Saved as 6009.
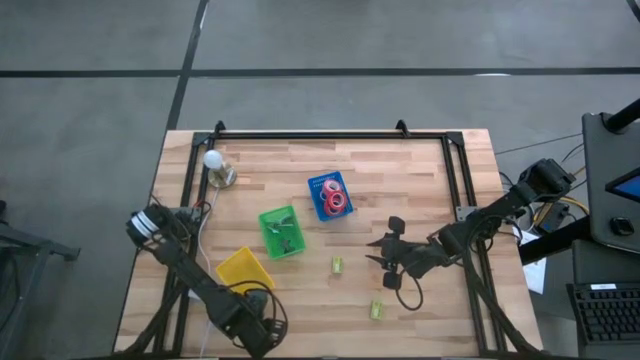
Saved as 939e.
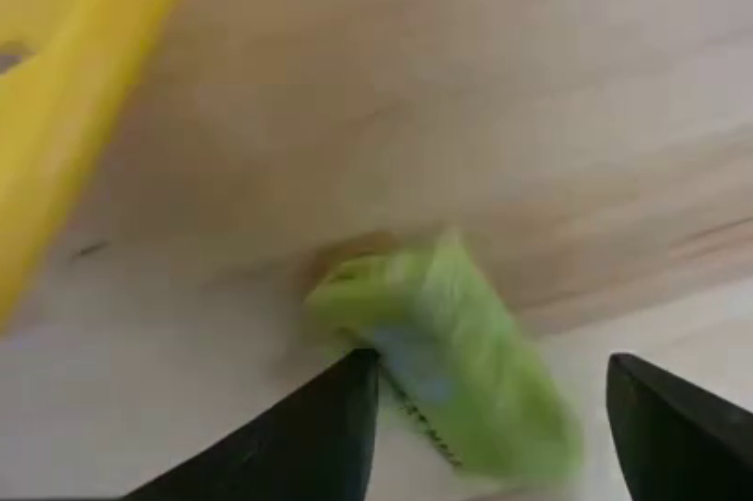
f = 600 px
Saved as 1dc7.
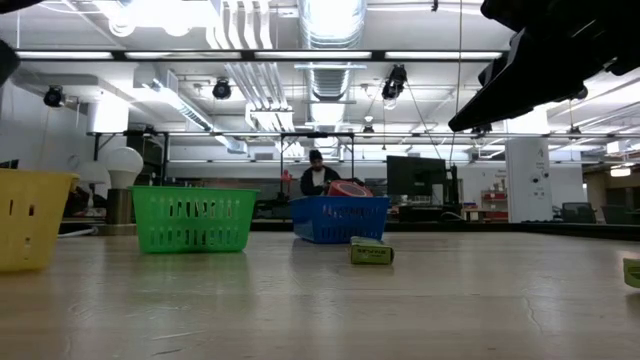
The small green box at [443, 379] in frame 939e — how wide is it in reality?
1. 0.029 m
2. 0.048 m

1.

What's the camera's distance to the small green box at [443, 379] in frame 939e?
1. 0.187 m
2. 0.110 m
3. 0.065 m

2.

